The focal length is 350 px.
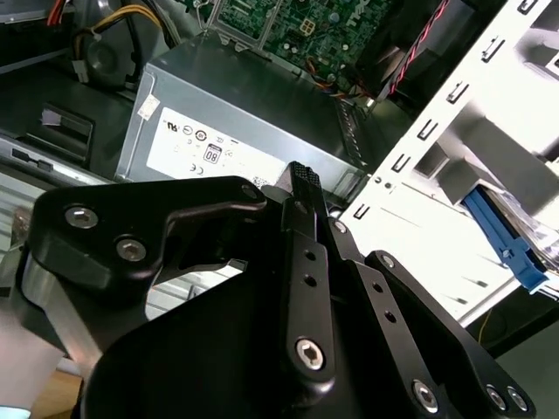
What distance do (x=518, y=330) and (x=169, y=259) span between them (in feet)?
6.89

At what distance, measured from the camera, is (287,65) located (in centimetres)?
31.1

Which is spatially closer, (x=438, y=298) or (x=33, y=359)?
(x=33, y=359)

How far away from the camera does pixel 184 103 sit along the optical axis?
194 millimetres

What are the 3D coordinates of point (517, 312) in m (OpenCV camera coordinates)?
(1.142, 0.502, 1.632)

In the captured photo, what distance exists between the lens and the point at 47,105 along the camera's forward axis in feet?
0.67

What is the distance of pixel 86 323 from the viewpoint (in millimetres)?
65

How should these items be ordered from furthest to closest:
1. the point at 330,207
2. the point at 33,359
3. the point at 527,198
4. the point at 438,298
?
1. the point at 438,298
2. the point at 33,359
3. the point at 527,198
4. the point at 330,207

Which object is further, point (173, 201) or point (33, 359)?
point (33, 359)

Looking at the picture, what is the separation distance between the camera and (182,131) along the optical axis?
203 millimetres

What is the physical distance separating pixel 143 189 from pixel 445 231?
417mm

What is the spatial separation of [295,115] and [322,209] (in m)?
0.11

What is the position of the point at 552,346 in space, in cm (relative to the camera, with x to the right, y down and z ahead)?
(127.2, 64.6, 158.8)

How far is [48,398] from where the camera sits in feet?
3.03

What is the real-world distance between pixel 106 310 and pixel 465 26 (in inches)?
7.39

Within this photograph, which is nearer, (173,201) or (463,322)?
(173,201)

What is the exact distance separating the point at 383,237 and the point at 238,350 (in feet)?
1.30

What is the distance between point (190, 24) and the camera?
0.30 m

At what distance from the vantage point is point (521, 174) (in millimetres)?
266

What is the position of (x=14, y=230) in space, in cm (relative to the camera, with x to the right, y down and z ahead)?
(-35.2, 3.0, 45.5)

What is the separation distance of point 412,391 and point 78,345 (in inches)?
2.54

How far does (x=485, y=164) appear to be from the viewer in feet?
1.02

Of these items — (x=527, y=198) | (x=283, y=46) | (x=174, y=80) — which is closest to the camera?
(x=174, y=80)
